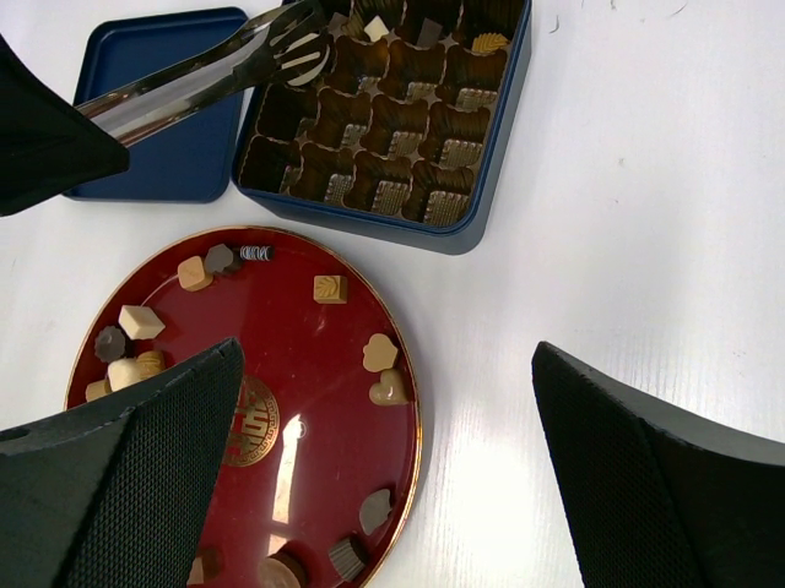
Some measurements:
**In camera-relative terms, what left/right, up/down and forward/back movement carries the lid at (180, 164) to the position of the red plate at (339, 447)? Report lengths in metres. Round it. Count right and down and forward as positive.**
[+0.15, +0.23, -0.09]

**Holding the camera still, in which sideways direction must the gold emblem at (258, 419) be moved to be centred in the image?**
right

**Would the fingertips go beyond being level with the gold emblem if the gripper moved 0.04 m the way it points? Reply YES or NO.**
NO

